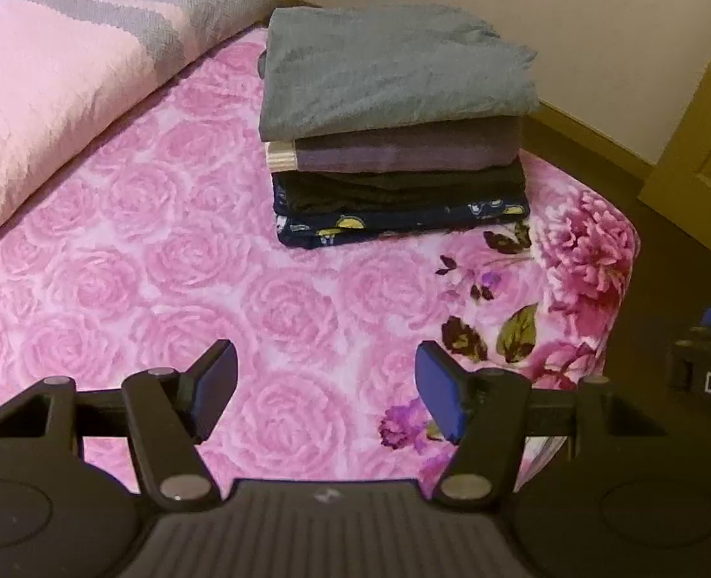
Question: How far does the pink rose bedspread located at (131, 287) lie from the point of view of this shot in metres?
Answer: 0.553 meters

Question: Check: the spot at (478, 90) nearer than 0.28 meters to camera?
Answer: no

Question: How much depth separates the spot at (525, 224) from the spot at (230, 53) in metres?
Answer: 0.153 meters

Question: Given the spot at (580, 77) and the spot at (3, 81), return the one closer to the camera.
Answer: the spot at (3, 81)

